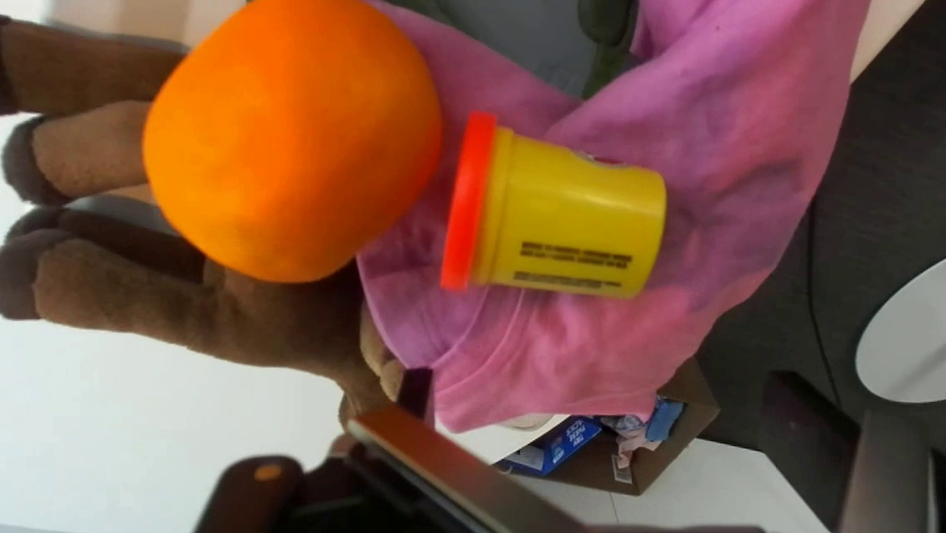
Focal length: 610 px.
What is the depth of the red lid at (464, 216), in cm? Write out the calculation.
True size ≈ 4.7 cm
Edge pixels: (451, 288), (484, 112)
Apparent size = √((484 - 451)² + (288 - 112)²) = 179 px
Depth = focal length × true size / apparent size = 610 × 4.7 / 179 = 16.0 cm
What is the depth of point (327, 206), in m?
0.14
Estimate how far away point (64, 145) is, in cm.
19.7
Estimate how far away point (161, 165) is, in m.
0.13
